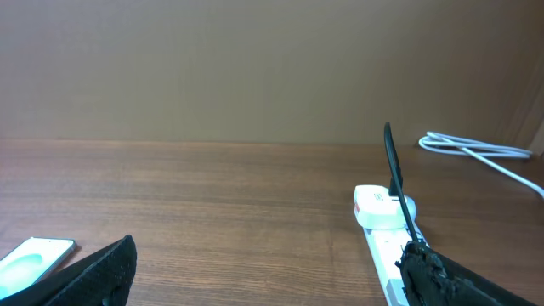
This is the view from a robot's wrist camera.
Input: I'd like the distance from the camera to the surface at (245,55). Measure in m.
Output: Around 0.56 m
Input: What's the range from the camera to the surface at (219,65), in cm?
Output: Around 57 cm
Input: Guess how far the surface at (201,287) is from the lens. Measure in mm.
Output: Around 295 mm
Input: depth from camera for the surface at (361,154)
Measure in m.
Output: Around 0.59 m
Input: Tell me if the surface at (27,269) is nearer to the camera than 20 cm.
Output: No
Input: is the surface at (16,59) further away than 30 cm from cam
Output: Yes
